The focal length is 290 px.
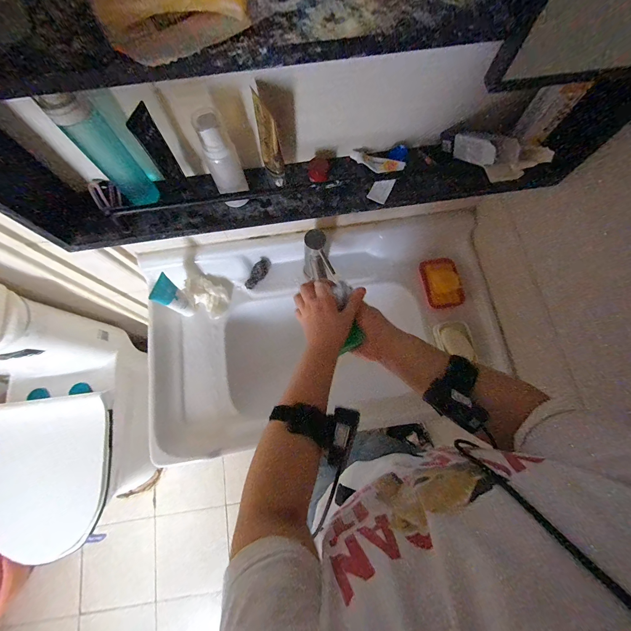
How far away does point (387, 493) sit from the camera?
0.339 metres

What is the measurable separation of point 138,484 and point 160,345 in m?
1.022

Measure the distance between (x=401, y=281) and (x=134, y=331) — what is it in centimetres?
101.0

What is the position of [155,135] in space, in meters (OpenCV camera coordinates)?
(-0.202, -0.227, 0.370)

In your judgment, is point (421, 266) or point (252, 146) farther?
point (421, 266)

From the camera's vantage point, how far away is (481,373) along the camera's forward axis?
1.283 feet

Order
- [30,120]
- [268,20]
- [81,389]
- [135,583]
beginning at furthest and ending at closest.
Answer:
[135,583] → [81,389] → [30,120] → [268,20]

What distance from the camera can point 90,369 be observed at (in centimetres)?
100.8

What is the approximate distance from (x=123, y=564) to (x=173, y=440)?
112.4cm

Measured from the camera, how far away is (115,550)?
1256mm

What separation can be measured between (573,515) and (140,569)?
1715mm

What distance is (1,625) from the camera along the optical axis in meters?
1.205

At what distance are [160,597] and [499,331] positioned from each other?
67.01 inches

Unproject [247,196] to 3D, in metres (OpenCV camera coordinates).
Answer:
(-0.106, -0.186, 0.457)

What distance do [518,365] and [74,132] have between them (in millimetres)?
862

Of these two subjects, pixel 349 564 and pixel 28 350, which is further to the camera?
pixel 28 350

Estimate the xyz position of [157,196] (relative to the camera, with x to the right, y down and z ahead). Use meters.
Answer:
(-0.233, -0.177, 0.433)

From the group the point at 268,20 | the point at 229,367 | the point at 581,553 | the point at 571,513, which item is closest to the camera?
the point at 581,553

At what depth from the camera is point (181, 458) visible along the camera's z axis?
0.644 m

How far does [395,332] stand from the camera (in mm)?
425

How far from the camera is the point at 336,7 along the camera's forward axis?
24.7 centimetres

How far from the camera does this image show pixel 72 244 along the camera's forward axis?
43.3 centimetres

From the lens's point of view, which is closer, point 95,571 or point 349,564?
point 349,564
